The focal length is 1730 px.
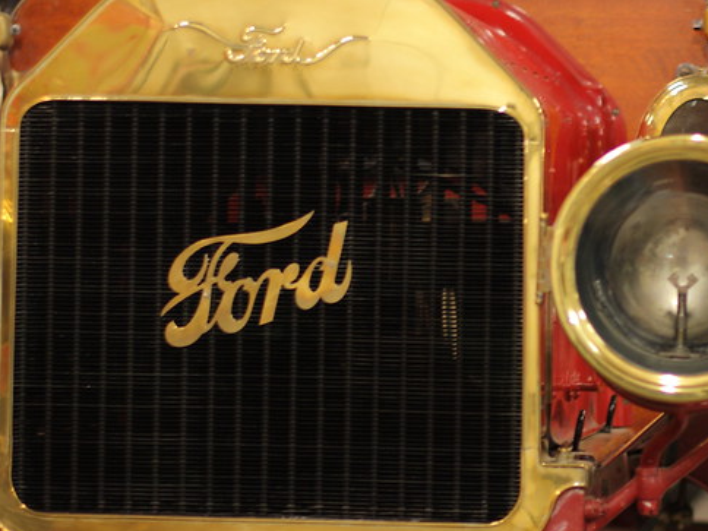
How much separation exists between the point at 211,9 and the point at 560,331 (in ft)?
1.77

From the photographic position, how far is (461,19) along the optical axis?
1817 millimetres

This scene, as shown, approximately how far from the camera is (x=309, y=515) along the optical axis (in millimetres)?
1835

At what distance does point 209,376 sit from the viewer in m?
1.82

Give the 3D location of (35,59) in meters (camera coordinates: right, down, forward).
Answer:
(-0.38, -0.25, 2.11)

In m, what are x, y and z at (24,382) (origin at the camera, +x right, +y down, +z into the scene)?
(-0.35, 0.12, 1.86)

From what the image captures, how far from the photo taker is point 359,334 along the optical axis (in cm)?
180

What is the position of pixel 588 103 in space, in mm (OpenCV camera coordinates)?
(287, -199, 2099)

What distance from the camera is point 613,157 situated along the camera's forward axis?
1.64 meters

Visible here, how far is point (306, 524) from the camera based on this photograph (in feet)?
6.00

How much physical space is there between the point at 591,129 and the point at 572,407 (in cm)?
33

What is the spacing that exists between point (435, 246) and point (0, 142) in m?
0.48

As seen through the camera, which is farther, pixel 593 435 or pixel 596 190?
pixel 593 435

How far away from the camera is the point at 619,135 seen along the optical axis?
220cm

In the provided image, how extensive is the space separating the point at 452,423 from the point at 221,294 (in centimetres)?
27

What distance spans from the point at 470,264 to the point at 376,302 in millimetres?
104

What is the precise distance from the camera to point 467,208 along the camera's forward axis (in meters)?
1.78

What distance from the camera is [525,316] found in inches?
70.1

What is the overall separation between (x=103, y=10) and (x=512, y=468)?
652mm
